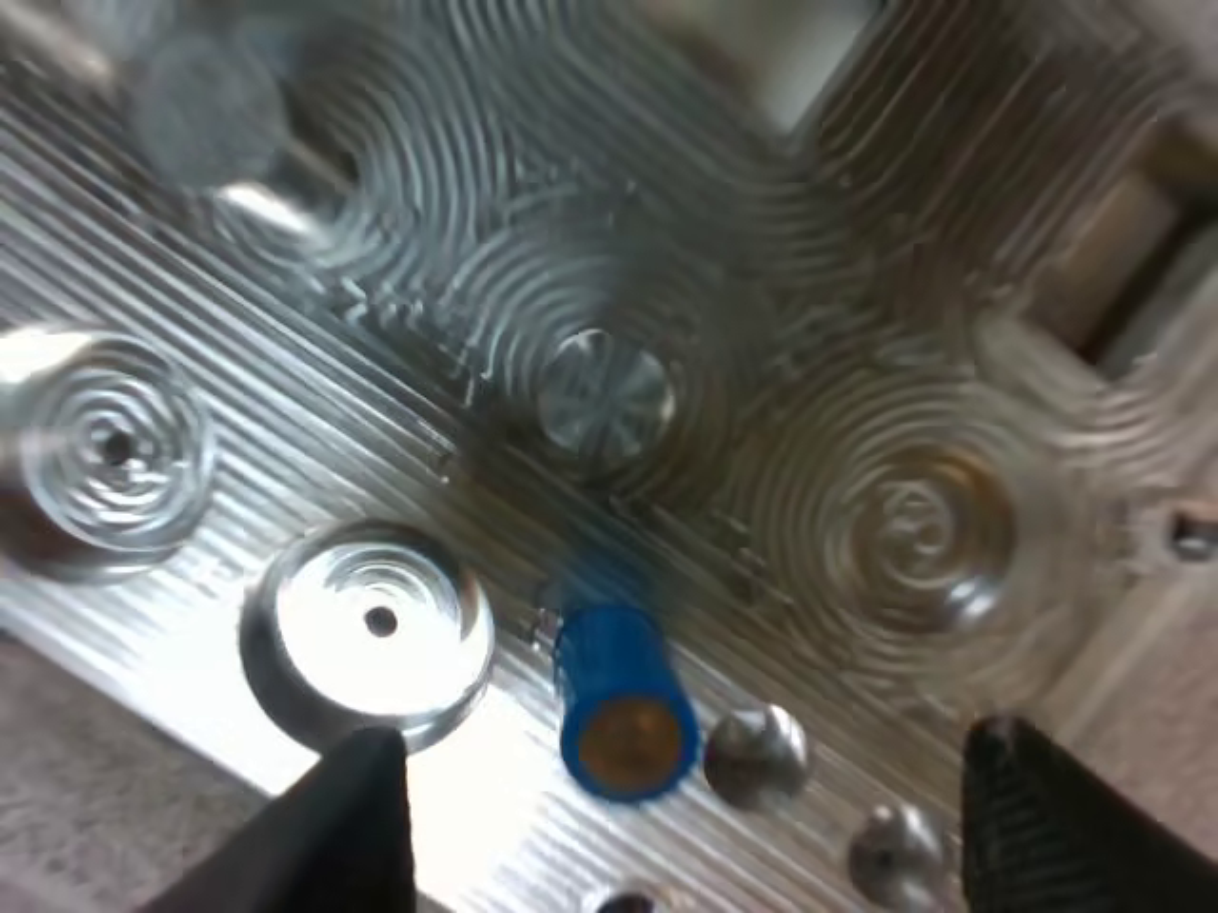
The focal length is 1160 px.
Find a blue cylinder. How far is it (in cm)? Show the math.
Pixel: (628, 723)
Opposite edges: (566, 709), (687, 698)
Apparent span = √((687 − 566)² + (709 − 698)²) = 121 px
Real span ≈ 1.5 cm
Depth = focal length × real span ÷ apparent span = 1160 × 1.5 ÷ 121 = 14.4 cm
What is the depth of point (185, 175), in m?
0.157
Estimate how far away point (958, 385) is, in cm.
18.5
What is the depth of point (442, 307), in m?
0.176
